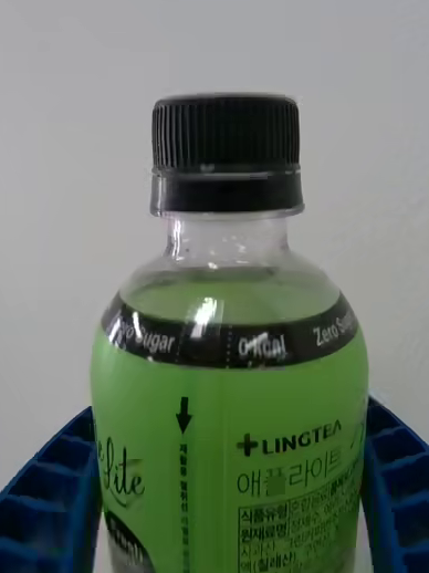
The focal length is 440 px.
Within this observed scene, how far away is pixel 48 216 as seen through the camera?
0.996ft

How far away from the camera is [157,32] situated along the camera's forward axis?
26.8cm

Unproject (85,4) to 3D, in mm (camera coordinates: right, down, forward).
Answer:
(-85, -187, 279)

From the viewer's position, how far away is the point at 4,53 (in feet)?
0.985

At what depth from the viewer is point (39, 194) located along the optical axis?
0.304 meters

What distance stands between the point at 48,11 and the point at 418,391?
34.0 centimetres

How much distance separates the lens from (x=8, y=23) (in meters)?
0.297

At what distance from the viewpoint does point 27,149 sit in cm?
30.3

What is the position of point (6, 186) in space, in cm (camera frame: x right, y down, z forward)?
(-14.9, -7.2, 31.1)

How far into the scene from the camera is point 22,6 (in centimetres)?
29.2

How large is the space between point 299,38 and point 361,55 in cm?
3.8

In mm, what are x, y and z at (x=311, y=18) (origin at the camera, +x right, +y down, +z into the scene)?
(56, -156, 241)

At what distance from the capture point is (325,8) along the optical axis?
238mm

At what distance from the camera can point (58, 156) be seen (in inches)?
11.68

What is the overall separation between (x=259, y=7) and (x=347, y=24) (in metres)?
0.054
